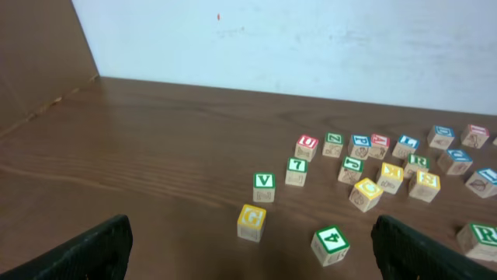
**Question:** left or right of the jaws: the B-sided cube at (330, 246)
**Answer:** right

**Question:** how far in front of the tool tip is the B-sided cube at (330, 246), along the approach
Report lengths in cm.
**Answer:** 13.5

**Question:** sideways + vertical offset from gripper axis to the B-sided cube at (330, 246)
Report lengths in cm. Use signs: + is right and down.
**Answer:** 9.2, 16.3

